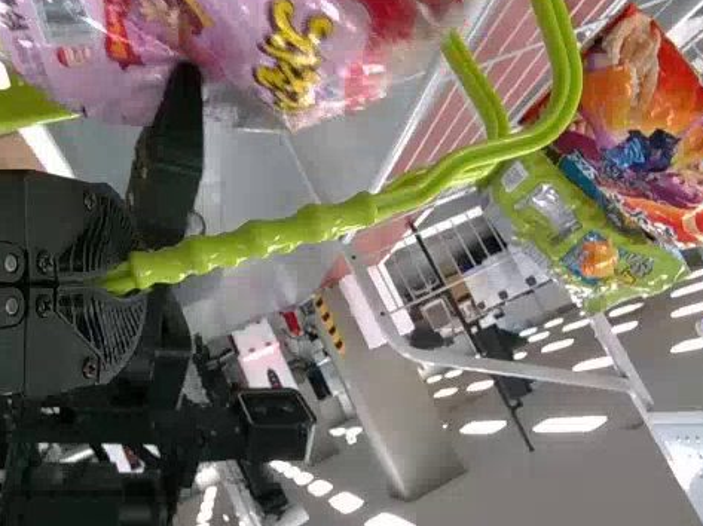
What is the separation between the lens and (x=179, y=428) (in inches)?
13.29

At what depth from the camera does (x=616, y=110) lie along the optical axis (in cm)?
44.3

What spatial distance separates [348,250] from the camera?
675 mm

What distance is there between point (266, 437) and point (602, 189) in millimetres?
352

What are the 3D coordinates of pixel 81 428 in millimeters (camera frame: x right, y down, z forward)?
(-144, 88, 304)

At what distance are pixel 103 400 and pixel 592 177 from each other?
41.8 cm

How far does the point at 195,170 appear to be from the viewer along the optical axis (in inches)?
10.88

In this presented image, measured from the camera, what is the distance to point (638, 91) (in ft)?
1.40

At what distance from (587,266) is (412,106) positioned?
1.055 ft

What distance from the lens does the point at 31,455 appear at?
1.055 feet

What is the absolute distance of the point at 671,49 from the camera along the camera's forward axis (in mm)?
425

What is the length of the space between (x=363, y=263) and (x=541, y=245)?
0.662 feet

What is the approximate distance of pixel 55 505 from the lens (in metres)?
0.32

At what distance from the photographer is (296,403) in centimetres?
38.8

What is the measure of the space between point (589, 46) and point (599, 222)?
0.20 m

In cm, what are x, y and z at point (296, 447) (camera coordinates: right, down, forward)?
(-3.5, 11.7, 36.6)

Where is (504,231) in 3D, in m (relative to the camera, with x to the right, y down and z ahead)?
(0.179, -0.037, 0.687)
